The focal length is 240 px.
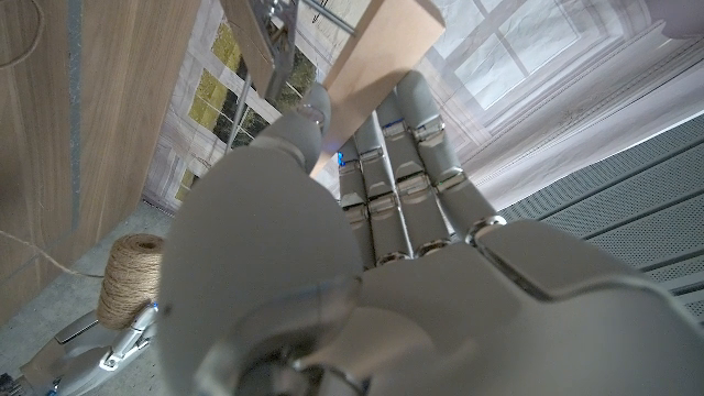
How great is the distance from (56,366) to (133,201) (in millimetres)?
733

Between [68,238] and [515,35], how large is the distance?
1.11m

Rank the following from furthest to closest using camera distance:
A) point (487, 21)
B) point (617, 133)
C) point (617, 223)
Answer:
point (617, 223), point (617, 133), point (487, 21)

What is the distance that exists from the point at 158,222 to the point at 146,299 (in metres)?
0.82

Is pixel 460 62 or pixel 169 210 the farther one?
pixel 169 210

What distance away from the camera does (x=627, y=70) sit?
17.48 inches

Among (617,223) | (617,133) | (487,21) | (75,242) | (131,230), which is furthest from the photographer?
(617,223)

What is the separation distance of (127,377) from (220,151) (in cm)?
67.6

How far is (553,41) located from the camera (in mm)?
438

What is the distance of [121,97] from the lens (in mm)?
484

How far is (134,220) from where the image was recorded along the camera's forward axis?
0.93 meters

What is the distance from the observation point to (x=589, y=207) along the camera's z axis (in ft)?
3.96

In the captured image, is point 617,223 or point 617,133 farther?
point 617,223

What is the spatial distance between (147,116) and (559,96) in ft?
3.04

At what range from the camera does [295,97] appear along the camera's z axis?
0.59m

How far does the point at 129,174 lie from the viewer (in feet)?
2.34

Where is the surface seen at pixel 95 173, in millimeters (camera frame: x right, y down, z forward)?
(-582, -65, 565)

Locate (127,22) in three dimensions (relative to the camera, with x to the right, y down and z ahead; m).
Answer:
(-0.347, -0.264, 0.387)

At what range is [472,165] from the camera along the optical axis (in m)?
0.62

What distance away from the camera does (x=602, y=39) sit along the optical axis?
424 millimetres

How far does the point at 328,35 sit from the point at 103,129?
489mm

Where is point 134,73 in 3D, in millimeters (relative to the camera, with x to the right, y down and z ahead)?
(-412, -234, 475)

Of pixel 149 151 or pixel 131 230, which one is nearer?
pixel 149 151
